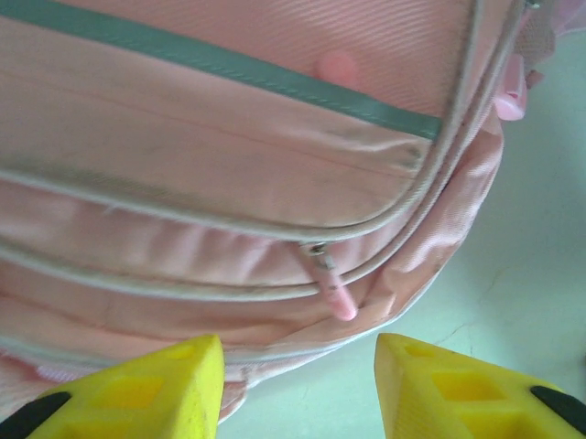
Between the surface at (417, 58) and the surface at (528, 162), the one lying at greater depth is the surface at (528, 162).
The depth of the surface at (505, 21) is 160 millimeters.
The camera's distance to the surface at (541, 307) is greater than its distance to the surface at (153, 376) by 213 millimeters.
